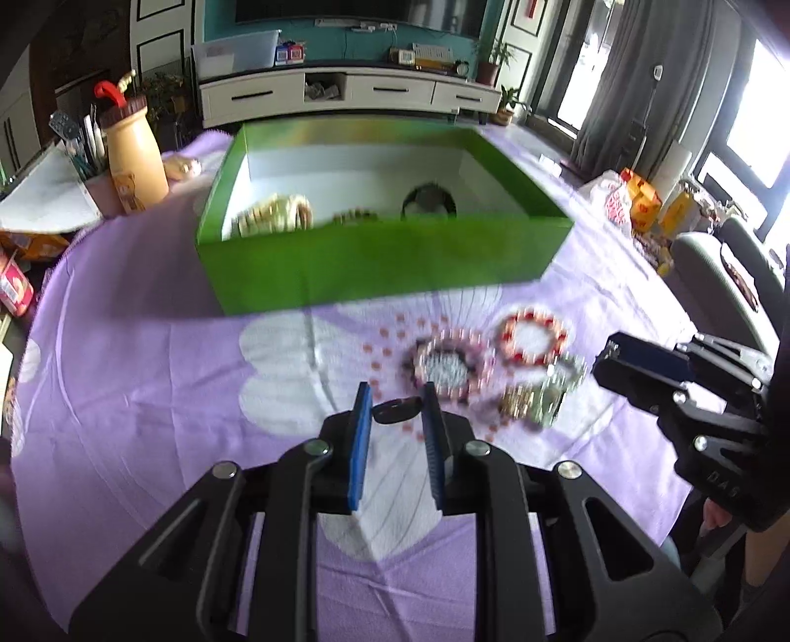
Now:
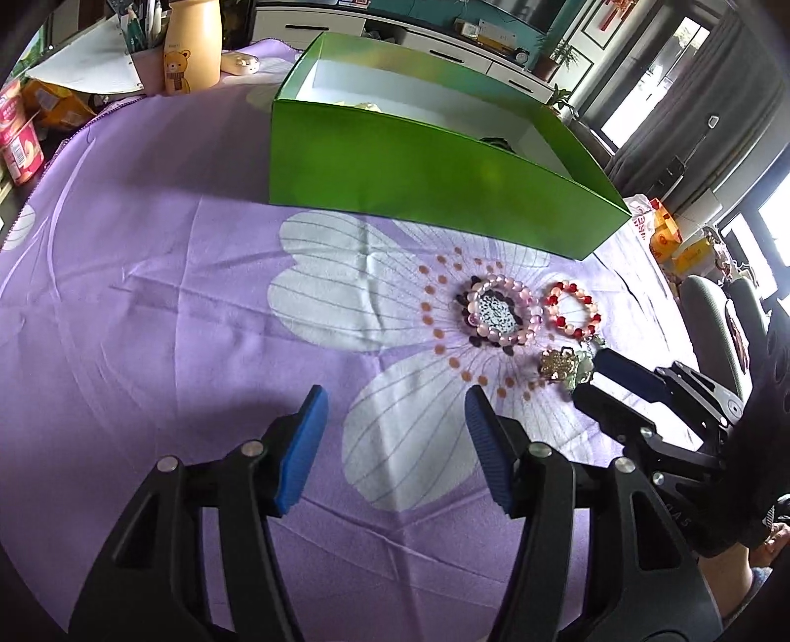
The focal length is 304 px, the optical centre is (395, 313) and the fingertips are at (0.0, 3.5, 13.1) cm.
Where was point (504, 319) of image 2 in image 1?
[455, 372]
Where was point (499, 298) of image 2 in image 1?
[447, 352]
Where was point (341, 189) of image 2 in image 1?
[284, 290]
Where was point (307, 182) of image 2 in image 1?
[252, 292]
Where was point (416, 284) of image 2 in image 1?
[362, 363]
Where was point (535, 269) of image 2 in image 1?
[485, 309]
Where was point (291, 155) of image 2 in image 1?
[231, 275]
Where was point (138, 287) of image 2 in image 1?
[140, 410]
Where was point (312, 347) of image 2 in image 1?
[281, 439]
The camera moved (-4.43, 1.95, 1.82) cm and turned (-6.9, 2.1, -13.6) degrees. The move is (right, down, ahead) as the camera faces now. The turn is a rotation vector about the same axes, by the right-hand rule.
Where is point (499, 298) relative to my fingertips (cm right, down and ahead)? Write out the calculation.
Match in image 1: (447, 352)
Lens distortion: small
With the camera's turn undone = (447, 352) rotated by (6.9, -2.1, 13.6) degrees = (429, 325)
Disparity in x = 429 − 499 = -70 px
Pixels from centre = 429 − 395 = 34 px
Depth = (focal length × move right − pixels from centre × move ahead) / disparity = (304 × (-4.43) − 34 × 1.82) / (-70) = (-1346.72 − 61.88) / (-70) = -1408.6 / (-70) = 20.1 cm
Right of the camera ≈ 7.2 cm
Down from the camera ≈ -1.0 cm
From the fingertips = (right, down, depth) − fingertips = (7.2, -1.0, 20.1) − (0.0, 3.5, 13.1) = (7.2, -4.5, 7.0) cm
Would closing now pinch that exact spot? no
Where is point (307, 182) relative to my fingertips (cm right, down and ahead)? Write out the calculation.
Match in image 1: (252, 292)
Lens distortion: too large to triangulate
Depth by eye ≈ 15.8 cm
Right of the camera ≈ -5.1 cm
Down from the camera ≈ -7.5 cm
From the fingertips = (right, down, depth) − fingertips = (-5.1, -7.5, 15.8) − (0.0, 3.5, 13.1) = (-5.1, -11.0, 2.7) cm
Would closing now pinch that exact spot? no
